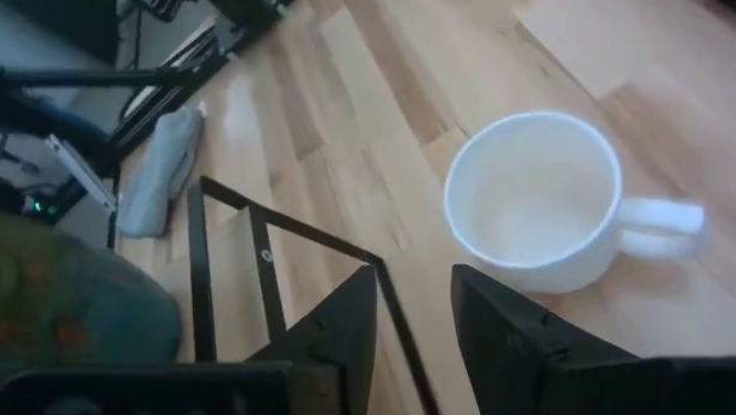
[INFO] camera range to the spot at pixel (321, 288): 37.1 centimetres
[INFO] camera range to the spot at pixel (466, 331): 9.0 centimetres
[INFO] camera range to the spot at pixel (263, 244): 21.5 centimetres
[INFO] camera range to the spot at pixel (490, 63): 36.0 centimetres
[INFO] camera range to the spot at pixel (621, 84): 28.9 centimetres
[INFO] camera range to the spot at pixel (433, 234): 32.8 centimetres
